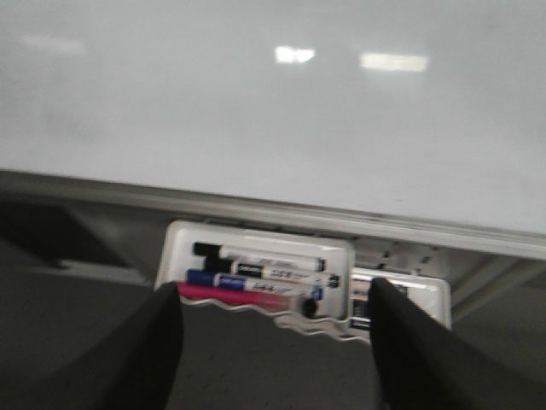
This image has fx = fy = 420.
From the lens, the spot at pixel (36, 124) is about 31 centimetres away.
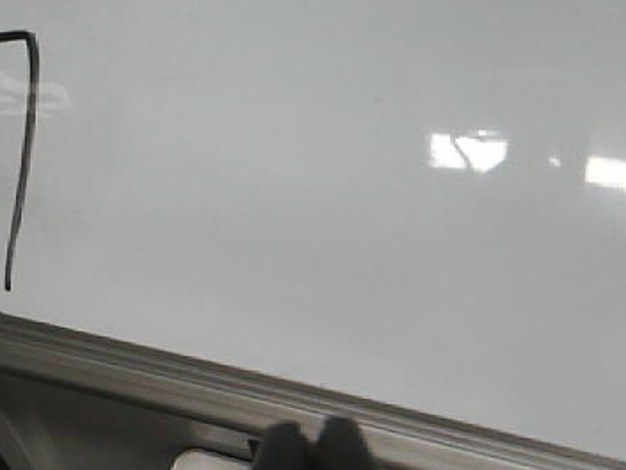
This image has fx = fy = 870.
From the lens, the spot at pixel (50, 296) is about 29 centimetres away.
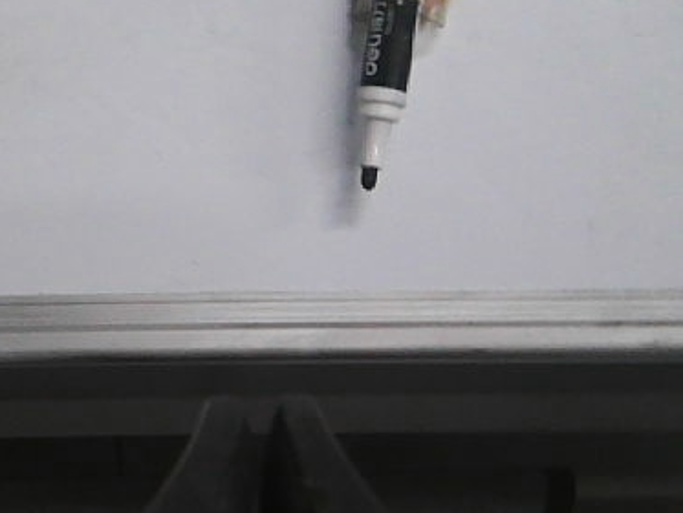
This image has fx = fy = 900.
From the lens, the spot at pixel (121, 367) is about 27 centimetres away.
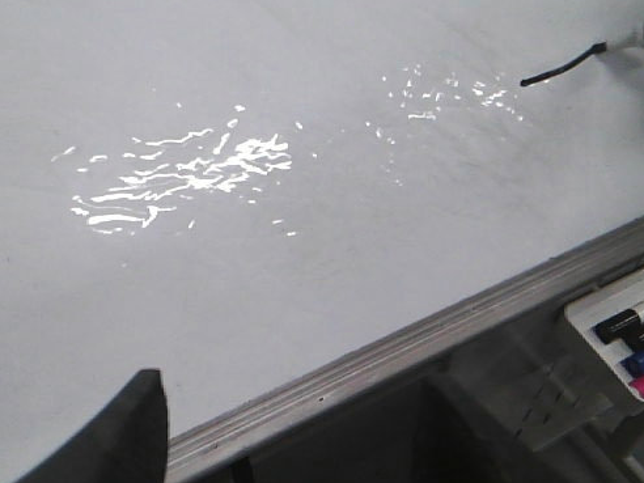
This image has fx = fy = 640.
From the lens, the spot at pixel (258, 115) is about 27 centimetres away.
